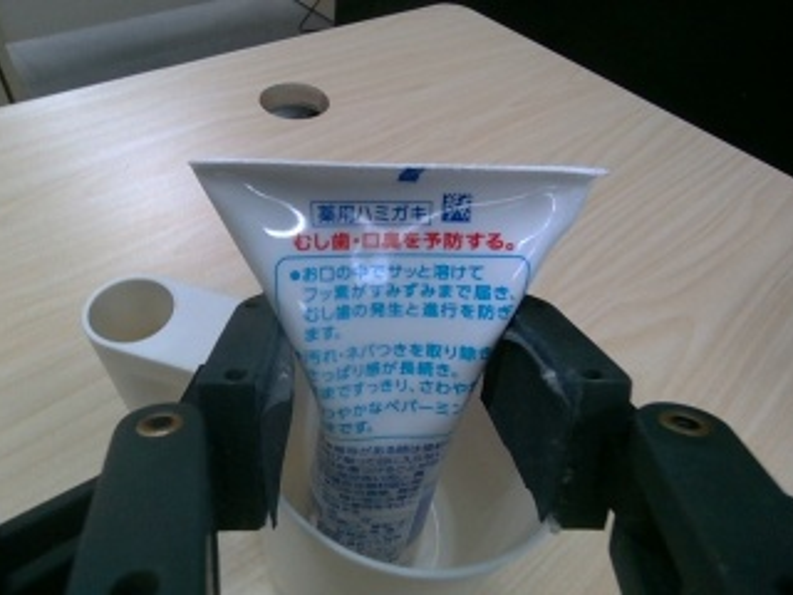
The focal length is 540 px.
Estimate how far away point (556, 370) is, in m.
0.077
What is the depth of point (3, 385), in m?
0.217
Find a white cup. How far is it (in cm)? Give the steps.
Position in the image: (154, 318)
Edge pixels: (116, 385), (174, 282)
Size in the image = √((174 - 116)² + (385 - 282)²) = 118 px
True size ≈ 2.9 cm
Depth = focal length × true size / size in the image = 540 × 2.9 / 118 = 13.3 cm
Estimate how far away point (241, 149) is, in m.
0.338
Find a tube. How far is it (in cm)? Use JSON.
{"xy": [395, 251], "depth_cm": 8.3}
